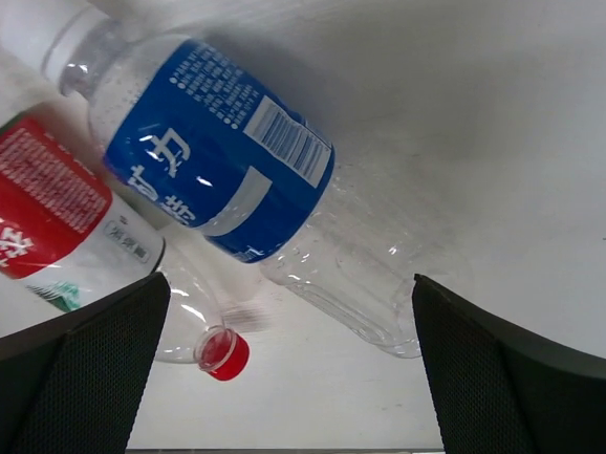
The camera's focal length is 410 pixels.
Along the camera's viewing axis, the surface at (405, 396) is 36 centimetres out.
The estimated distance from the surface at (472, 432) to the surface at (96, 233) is 17 centimetres.
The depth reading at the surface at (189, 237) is 25 centimetres.
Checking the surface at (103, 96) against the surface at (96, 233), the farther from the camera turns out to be the surface at (96, 233).
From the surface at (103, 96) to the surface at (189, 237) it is 12 centimetres.
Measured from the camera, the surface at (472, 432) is 9 centimetres away.
